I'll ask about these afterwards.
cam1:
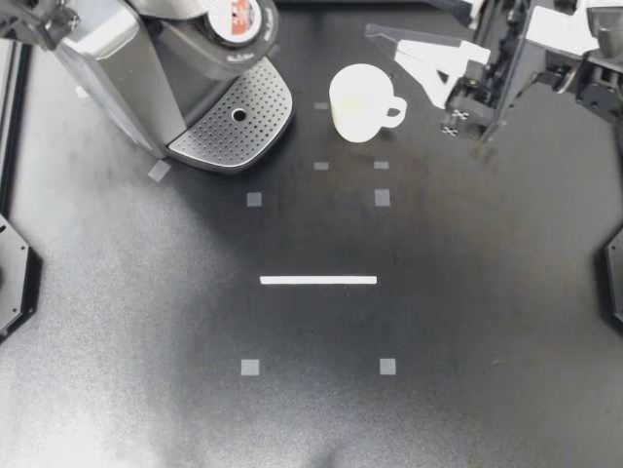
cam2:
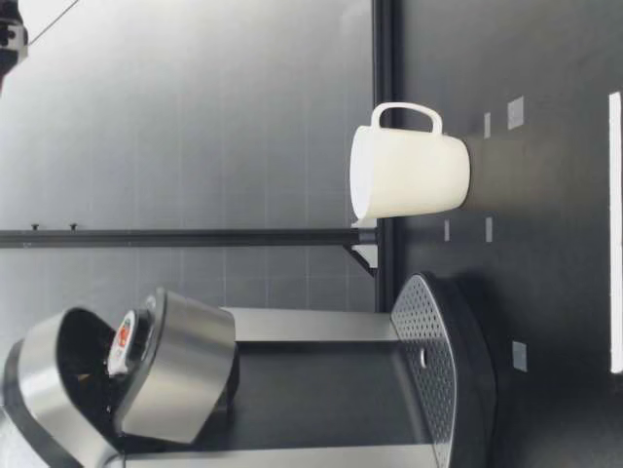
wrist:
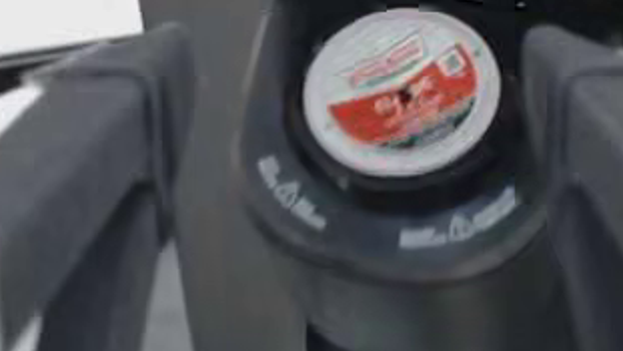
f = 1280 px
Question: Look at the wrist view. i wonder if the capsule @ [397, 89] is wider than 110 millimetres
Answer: no

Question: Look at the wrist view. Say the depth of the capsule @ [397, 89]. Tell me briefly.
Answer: It's about 304 millimetres away.

